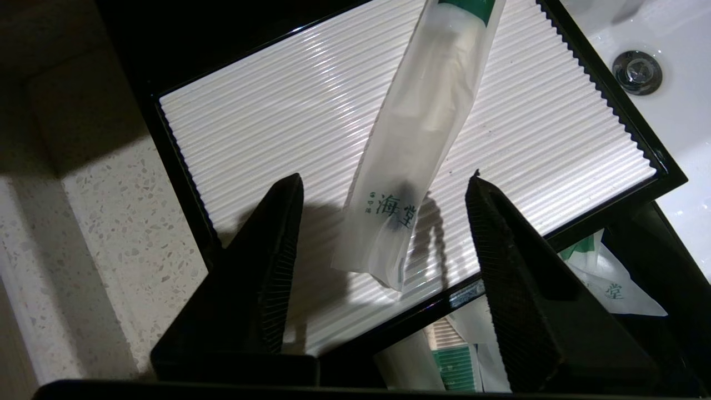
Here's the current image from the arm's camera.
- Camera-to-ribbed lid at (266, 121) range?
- ~189 millimeters
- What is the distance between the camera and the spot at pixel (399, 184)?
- ~167 millimeters
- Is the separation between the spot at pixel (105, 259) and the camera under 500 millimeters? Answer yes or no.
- yes
